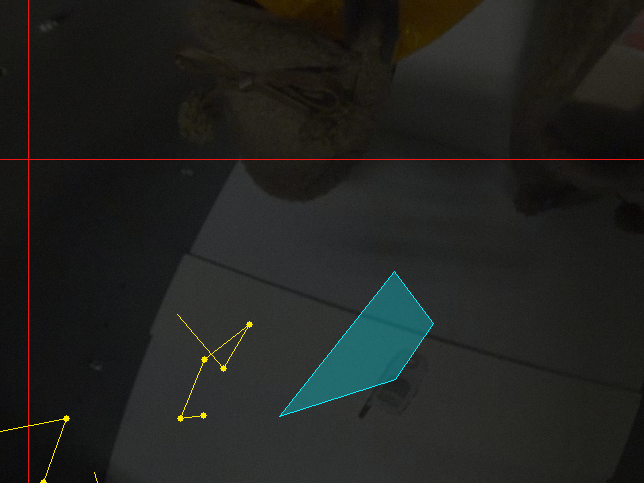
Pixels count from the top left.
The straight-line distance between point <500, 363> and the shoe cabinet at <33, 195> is 28.3 cm.
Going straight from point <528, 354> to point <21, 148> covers 30.7 cm.
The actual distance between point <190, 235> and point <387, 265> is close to 14.6 cm.
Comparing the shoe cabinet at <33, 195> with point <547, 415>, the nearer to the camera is the shoe cabinet at <33, 195>.
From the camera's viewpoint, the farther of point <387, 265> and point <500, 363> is point <387, 265>.
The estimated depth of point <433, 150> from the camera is 30.7 cm.
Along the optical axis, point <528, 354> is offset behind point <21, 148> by 9.3 cm.
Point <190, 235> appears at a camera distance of 30.8 cm.
